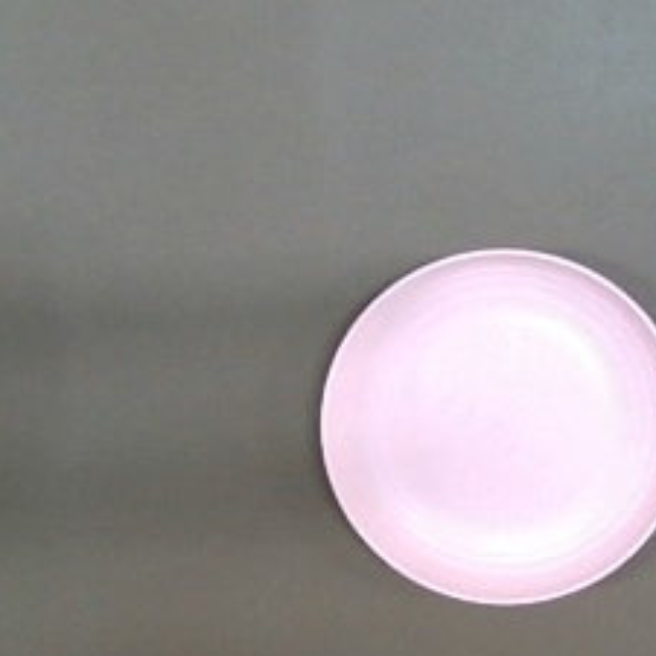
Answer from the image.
Query: How much is the width of the pink plate at pixel (505, 427)?
(A) 10.0 cm
(B) 39.0 cm
(C) 76.9 cm
(D) 19.8 cm
Result: D
Query: distance from camera to the pink plate at pixel (505, 427)?
(A) 30.9 cm
(B) 61.6 cm
Result: B
